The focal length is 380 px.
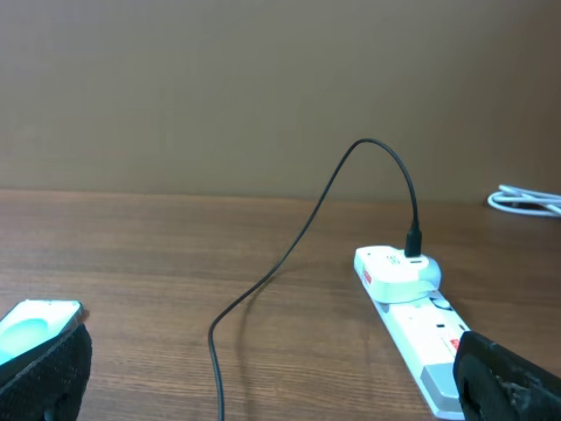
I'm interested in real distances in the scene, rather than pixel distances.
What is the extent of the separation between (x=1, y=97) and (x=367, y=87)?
1.914 feet

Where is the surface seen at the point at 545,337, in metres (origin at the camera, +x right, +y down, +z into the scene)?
(0.249, 0.119, 0.359)

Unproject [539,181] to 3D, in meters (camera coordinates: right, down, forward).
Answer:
(0.427, -0.047, 0.629)

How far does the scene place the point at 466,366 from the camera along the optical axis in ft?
0.297

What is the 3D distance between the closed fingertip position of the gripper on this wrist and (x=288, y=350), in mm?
260

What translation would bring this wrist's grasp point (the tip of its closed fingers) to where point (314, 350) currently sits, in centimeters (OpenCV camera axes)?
(3.3, 9.0, 24.5)

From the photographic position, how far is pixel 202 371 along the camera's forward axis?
31.5 centimetres

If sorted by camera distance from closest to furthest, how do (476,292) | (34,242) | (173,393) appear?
(173,393)
(476,292)
(34,242)

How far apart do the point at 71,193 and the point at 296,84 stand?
16.68 inches

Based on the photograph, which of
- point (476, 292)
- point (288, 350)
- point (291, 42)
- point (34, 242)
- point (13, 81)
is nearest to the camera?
point (288, 350)

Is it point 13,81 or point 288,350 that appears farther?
point 13,81

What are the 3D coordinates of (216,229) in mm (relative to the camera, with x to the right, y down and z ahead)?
(-90, 27, 538)

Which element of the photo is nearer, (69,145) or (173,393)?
(173,393)

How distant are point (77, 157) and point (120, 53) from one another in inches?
7.67

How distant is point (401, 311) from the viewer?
1.144 feet

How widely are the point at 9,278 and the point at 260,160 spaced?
0.379 m

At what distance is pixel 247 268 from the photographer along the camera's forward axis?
45.3 centimetres

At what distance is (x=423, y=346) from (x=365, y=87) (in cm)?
39.6

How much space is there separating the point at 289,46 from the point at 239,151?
179mm

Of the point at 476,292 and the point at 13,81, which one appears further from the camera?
the point at 13,81

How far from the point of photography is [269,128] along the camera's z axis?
0.605 meters

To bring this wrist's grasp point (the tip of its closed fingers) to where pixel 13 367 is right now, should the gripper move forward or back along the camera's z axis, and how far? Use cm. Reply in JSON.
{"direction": "back", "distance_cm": 2.6}

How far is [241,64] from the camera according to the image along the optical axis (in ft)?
1.856

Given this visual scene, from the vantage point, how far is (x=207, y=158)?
24.81 inches

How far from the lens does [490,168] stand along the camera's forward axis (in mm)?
623

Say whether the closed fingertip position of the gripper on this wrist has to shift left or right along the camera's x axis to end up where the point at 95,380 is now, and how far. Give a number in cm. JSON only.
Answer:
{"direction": "left", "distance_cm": 14.8}

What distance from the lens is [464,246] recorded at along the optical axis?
1.672 feet
